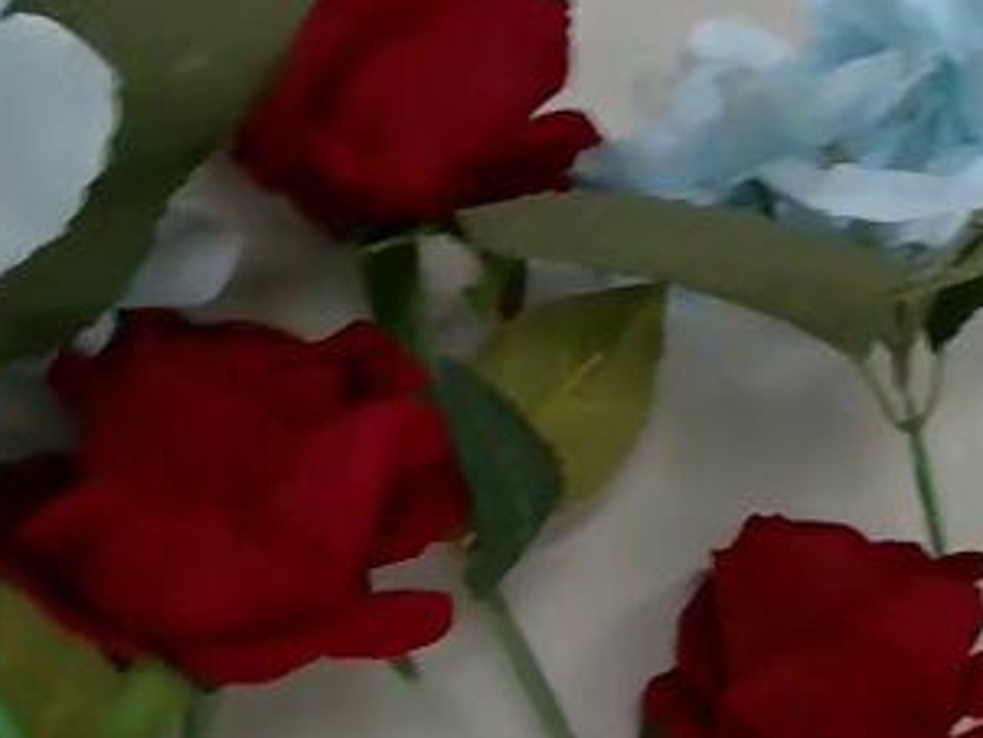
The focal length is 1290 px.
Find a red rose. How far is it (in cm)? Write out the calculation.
Position in the image: (200, 501)
Opposite edges: (209, 684), (232, 325)
Size in the image = √((232 - 209)² + (684 - 325)²) = 360 px
True size ≈ 6.6 cm
Distance from the camera = focal length · true size / size in the image = 1290 · 6.6 / 360 = 23.6 cm
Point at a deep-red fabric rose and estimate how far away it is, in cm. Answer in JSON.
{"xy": [788, 654], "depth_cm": 28.8}
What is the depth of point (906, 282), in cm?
27.6
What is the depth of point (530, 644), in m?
0.310
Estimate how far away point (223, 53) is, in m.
0.209
